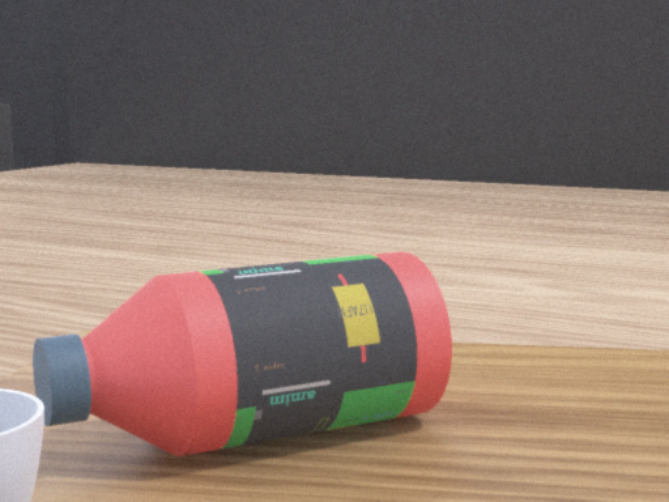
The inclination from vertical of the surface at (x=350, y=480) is 90 deg.
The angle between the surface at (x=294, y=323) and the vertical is 32 deg.
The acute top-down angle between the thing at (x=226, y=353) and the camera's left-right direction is 27 deg.
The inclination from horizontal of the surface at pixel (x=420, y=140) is 90 deg.
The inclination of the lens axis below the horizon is 10 deg.
